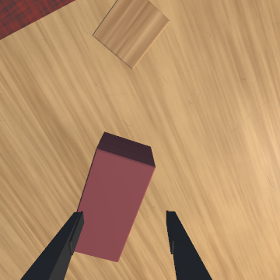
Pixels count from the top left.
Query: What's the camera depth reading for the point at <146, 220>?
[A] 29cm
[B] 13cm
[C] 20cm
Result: [C]
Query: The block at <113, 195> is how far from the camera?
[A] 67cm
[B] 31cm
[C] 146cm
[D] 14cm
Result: [D]
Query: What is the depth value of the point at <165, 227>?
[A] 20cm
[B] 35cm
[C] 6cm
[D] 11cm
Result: [A]
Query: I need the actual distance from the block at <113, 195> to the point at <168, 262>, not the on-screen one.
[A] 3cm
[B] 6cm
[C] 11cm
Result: [C]
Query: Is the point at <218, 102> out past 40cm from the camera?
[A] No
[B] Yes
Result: [A]
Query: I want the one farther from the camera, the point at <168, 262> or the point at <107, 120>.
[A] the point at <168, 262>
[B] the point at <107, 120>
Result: [A]
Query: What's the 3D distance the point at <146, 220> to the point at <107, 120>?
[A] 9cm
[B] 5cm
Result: [A]
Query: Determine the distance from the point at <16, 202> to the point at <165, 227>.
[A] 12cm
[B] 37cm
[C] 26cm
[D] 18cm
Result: [A]
